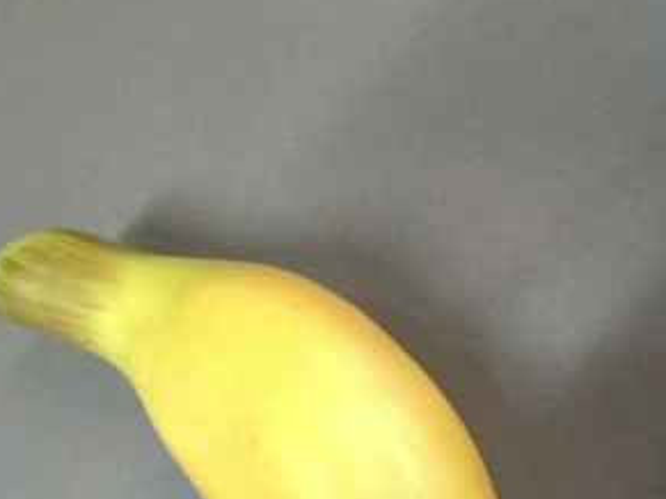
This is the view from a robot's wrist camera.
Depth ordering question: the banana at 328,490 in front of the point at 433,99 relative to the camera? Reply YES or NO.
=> YES.
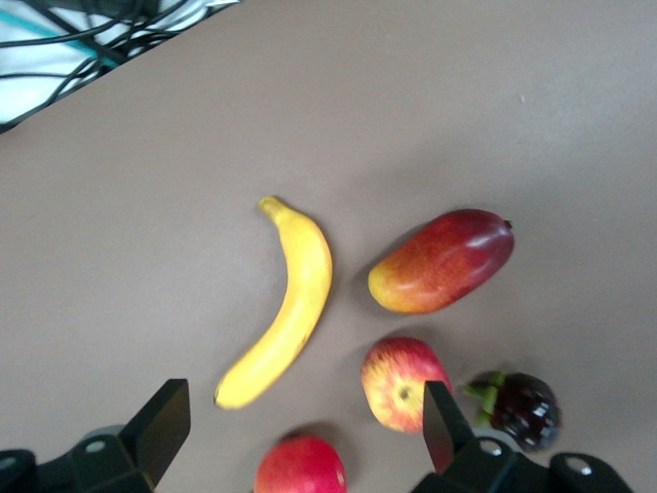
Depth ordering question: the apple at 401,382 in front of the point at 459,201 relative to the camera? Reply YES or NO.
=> YES.
